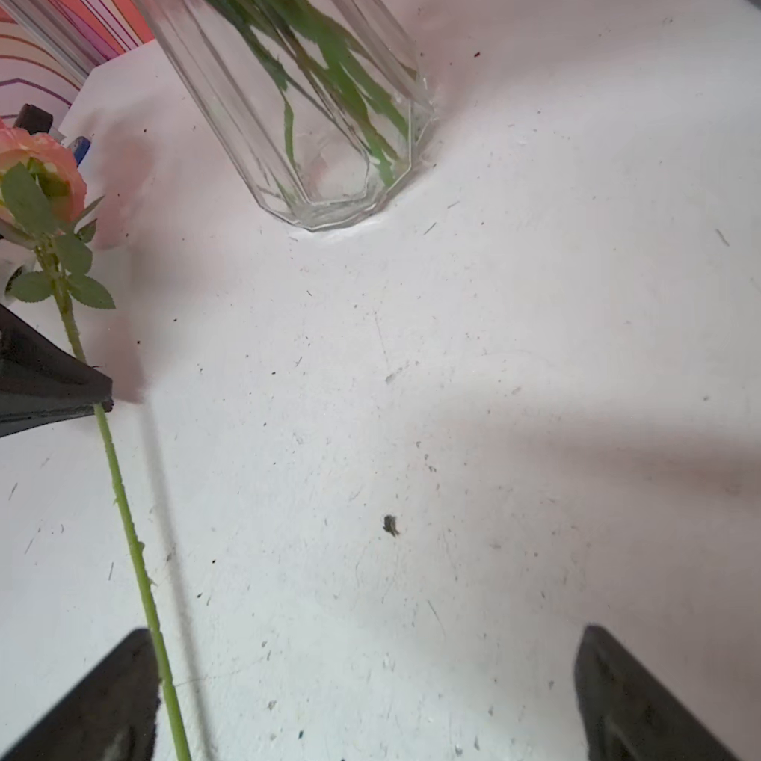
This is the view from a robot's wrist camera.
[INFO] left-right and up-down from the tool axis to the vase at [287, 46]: Left by 38 millimetres, up by 107 millimetres
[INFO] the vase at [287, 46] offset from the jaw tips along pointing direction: 189 millimetres
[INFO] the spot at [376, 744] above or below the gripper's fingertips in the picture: Below
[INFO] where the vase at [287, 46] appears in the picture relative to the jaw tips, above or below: Above
